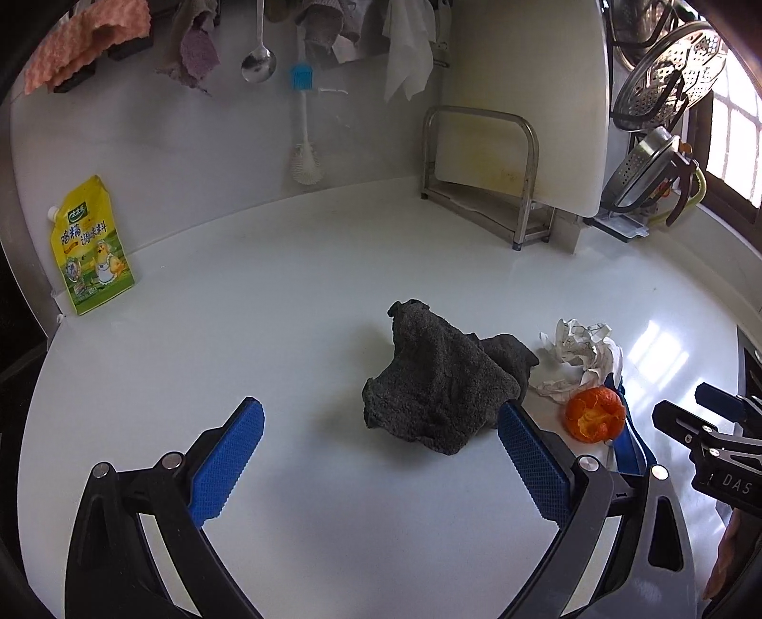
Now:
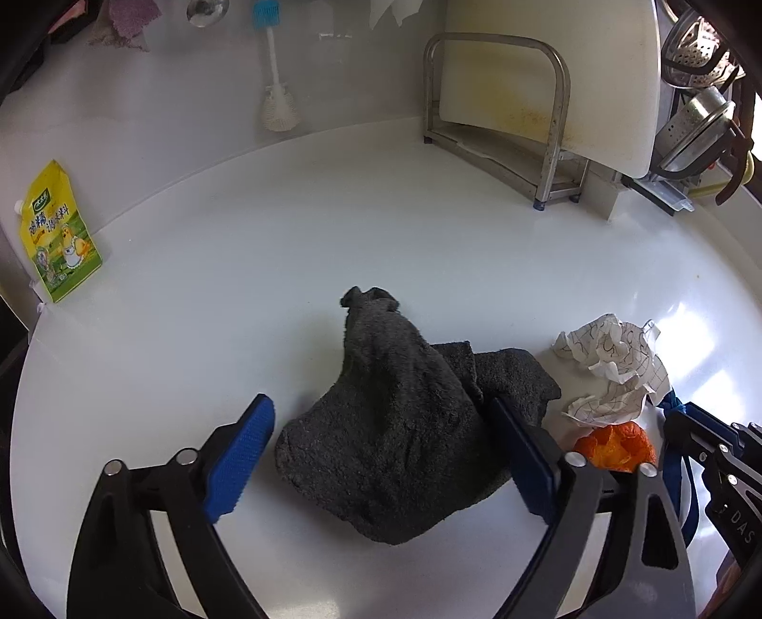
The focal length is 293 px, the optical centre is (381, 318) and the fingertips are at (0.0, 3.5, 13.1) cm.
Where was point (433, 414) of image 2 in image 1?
[462, 365]
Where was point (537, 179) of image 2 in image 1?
[515, 226]
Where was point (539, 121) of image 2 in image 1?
[515, 180]
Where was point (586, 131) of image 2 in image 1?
[551, 186]
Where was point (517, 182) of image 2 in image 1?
[499, 229]
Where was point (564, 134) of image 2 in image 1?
[534, 189]
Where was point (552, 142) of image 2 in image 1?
[525, 196]
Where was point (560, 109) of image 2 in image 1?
[531, 170]
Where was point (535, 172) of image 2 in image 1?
[513, 221]
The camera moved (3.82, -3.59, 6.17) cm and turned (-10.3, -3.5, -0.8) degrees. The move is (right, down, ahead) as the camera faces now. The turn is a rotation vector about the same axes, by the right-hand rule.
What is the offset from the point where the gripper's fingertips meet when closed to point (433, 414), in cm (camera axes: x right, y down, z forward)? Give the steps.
In image 1: (462, 365)
Lens distortion: small
Corrected for the turn = (462, 365) rotated by (10.3, 3.5, 0.8) degrees = (480, 314)
Parallax in y = 314 − 414 = -100 px
Pixels from centre = 314 − 318 = -4 px
Depth = (focal length × move down − pixels from centre × move ahead) ÷ parallax = (293 × (-3.59) − (-4) × 6.17) ÷ (-100) = (-1051.87 − (-24.68)) ÷ (-100) = -1027.19 ÷ (-100) = 10.3 cm
Right of the camera = (x − centre x) × depth ÷ focal length = (433 − 381) × 10.3 ÷ 293 = 1.8 cm
Down from the camera = (y − centre y) × depth ÷ focal length = (414 − 318) × 10.3 ÷ 293 = 3.4 cm
From the fingertips = (right, down, depth) − fingertips = (1.8, 3.4, 10.3) − (0.0, 3.5, 13.1) = (1.8, -0.1, -2.8) cm
Between the fingers? maybe
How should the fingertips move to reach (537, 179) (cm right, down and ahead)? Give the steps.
In image 1: (515, 226)
Lens distortion: too large to triangulate
Estimated depth ≈ 23.5 cm
Right of the camera ≈ 15.5 cm
Down from the camera ≈ -13.8 cm
From the fingertips = (right, down, depth) − fingertips = (15.5, -13.8, 23.5) − (0.0, 3.5, 13.1) = (15.5, -17.3, 10.4) cm
Between the fingers? no
